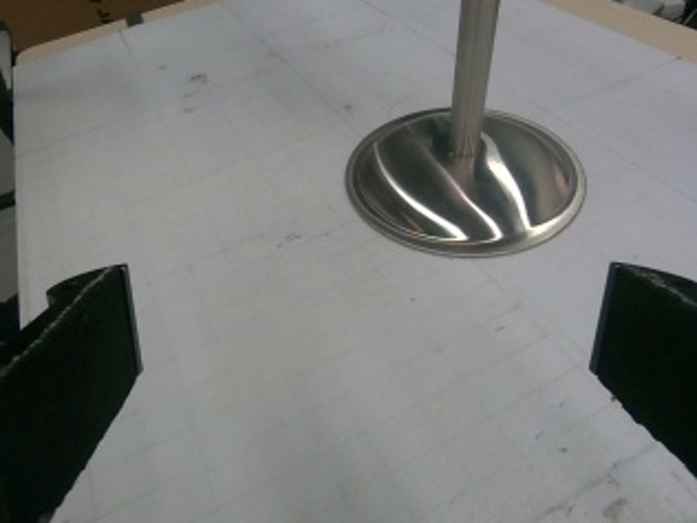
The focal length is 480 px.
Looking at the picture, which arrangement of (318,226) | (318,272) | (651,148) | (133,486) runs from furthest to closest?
(651,148) → (318,226) → (318,272) → (133,486)

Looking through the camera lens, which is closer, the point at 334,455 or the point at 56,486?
the point at 56,486

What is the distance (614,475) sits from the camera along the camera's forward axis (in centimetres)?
19.1

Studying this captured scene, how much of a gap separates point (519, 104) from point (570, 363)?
0.709 ft

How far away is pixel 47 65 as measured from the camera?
0.486 m

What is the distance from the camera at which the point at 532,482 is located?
190mm

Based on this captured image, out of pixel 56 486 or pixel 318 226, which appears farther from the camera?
pixel 318 226

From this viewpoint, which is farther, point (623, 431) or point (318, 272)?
point (318, 272)

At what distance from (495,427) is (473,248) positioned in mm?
99

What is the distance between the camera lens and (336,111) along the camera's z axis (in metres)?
0.379

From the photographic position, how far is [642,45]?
40.9 cm

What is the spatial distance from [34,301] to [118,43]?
36.4 cm

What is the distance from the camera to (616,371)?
0.090 m

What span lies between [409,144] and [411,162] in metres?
0.020

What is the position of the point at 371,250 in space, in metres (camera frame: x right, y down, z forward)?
(0.013, -0.006, 0.278)

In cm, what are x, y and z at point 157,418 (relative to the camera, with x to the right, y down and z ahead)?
(-8.9, 7.3, 21.7)

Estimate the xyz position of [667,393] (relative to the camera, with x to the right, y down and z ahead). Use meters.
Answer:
(0.050, 0.021, 0.079)

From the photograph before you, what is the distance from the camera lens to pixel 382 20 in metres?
0.482

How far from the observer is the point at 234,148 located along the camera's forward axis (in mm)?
357

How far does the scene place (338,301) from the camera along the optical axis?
0.836 ft

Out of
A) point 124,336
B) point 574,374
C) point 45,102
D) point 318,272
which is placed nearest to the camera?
point 124,336

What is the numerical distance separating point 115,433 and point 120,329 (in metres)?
0.155

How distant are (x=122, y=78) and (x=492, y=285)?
402 mm
